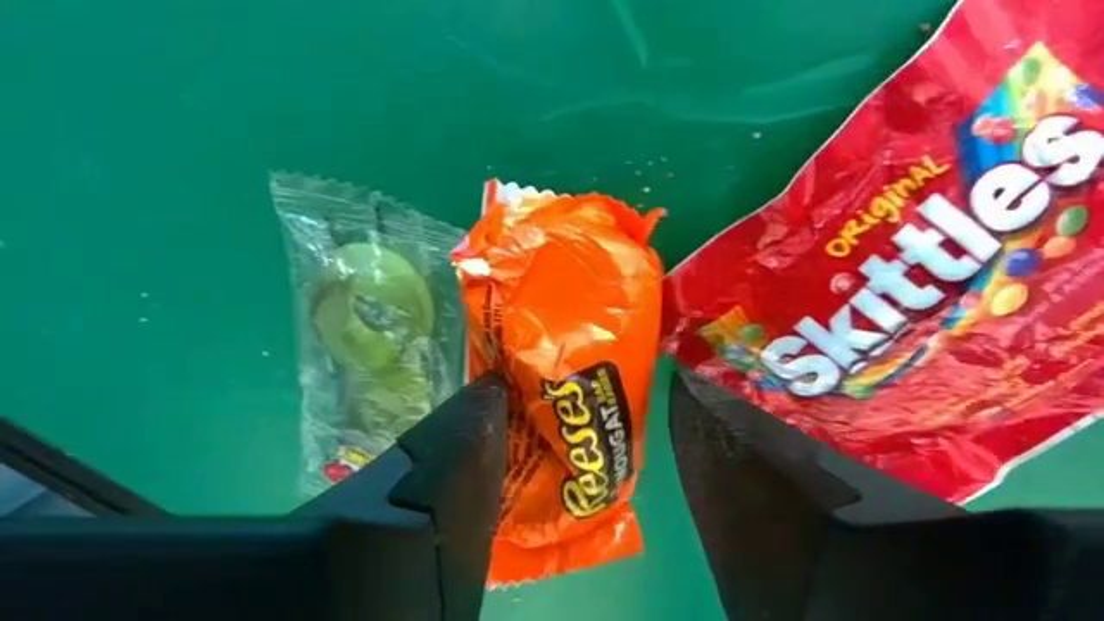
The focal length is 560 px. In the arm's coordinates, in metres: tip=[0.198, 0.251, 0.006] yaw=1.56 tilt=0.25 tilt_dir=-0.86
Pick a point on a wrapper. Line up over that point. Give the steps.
Wrapper: pixel (502, 373)
Where the gripper would land: (603, 403)
Offset right in the image ~ -0.017 m
Offset up in the image ~ 0.012 m
Image right, in the arm's axes = (cos(yaw), sin(yaw)) = (cos(1.56), sin(1.56)) = (0.011, 1.000)
Image up, in the arm's axes = (-sin(yaw), cos(yaw)) = (-1.000, 0.011)
Move = offset right * image right + offset up * image up = -0.017 * (0.011, 1.000) + 0.012 * (-1.000, 0.011) = (-0.012, -0.017) m
Goal = tip + move = (0.198, 0.251) + (-0.012, -0.017) = (0.186, 0.234) m
Distance to move = sqrt((-0.012)**2 + (-0.017)**2) = 0.021 m
Lined up already (within 0.02 m)? 0.021 >= 0.02, so no
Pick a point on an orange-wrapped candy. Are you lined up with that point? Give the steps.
Orange-wrapped candy: pixel (570, 345)
Where the gripper would land: (603, 403)
Offset right in the image ~ -0.005 m
Offset up in the image ~ 0.020 m
Image right, in the arm's axes = (cos(yaw), sin(yaw)) = (cos(1.56), sin(1.56)) = (0.011, 1.000)
Image up, in the arm's axes = (-sin(yaw), cos(yaw)) = (-1.000, 0.011)
Move = offset right * image right + offset up * image up = -0.005 * (0.011, 1.000) + 0.020 * (-1.000, 0.011) = (-0.020, -0.005) m
Goal = tip + move = (0.198, 0.251) + (-0.020, -0.005) = (0.178, 0.246) m
Distance to move = sqrt((-0.020)**2 + (-0.005)**2) = 0.021 m
Lined up (within 0.02 m)? 0.021 >= 0.02, so no
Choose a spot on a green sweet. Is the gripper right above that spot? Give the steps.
Green sweet: pixel (361, 328)
Where the gripper would land: (603, 403)
Offset right in the image ~ -0.050 m
Offset up in the image ~ 0.009 m
Image right, in the arm's axes = (cos(yaw), sin(yaw)) = (cos(1.56), sin(1.56)) = (0.011, 1.000)
Image up, in the arm's axes = (-sin(yaw), cos(yaw)) = (-1.000, 0.011)
Move = offset right * image right + offset up * image up = -0.050 * (0.011, 1.000) + 0.009 * (-1.000, 0.011) = (-0.010, -0.050) m
Goal = tip + move = (0.198, 0.251) + (-0.010, -0.050) = (0.188, 0.201) m
Distance to move = sqrt((-0.010)**2 + (-0.050)**2) = 0.051 m
Lined up (within 0.02 m)? 0.051 >= 0.02, so no
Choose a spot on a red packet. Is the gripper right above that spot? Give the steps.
Red packet: pixel (897, 259)
Where the gripper would land: (603, 403)
Offset right in the image ~ 0.045 m
Offset up in the image ~ 0.033 m
Image right, in the arm's axes = (cos(yaw), sin(yaw)) = (cos(1.56), sin(1.56)) = (0.011, 1.000)
Image up, in the arm's axes = (-sin(yaw), cos(yaw)) = (-1.000, 0.011)
Move = offset right * image right + offset up * image up = 0.045 * (0.011, 1.000) + 0.033 * (-1.000, 0.011) = (-0.033, 0.045) m
Goal = tip + move = (0.198, 0.251) + (-0.033, 0.045) = (0.165, 0.296) m
Distance to move = sqrt((-0.033)**2 + 0.045**2) = 0.056 m
Lined up (within 0.02 m)? 0.056 >= 0.02, so no
